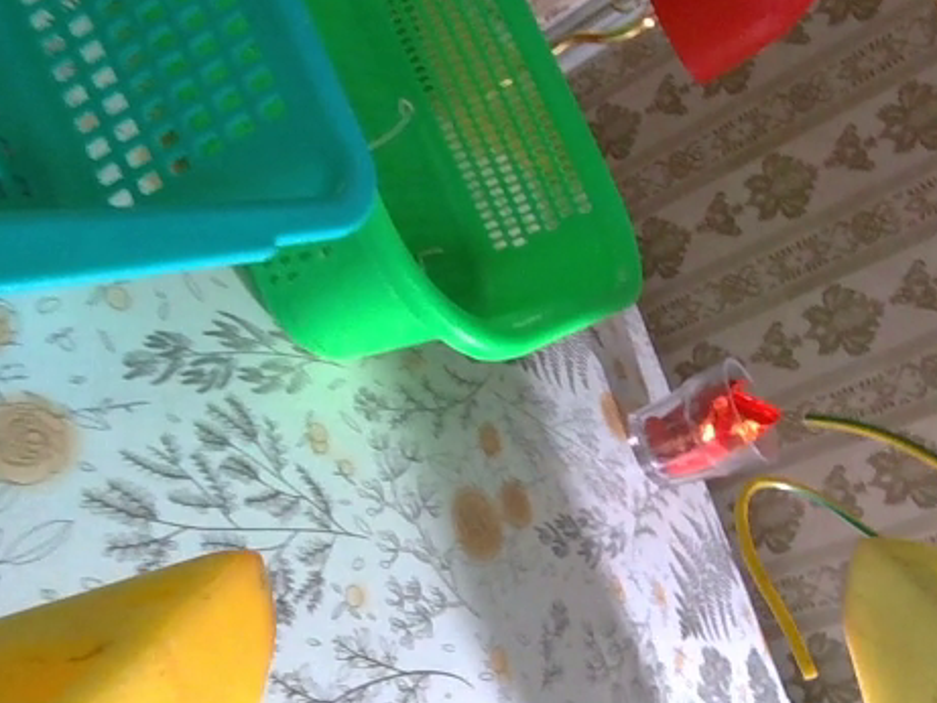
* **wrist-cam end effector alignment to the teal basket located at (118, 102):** Left 15.5 cm; up 1.1 cm.
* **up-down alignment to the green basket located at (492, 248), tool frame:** Down 12.6 cm.
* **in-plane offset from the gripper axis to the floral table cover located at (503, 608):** Left 2.3 cm; down 24.2 cm.
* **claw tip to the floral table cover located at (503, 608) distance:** 32.6 cm.
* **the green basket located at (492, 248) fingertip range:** 43.0 cm.
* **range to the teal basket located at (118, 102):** 28.1 cm.
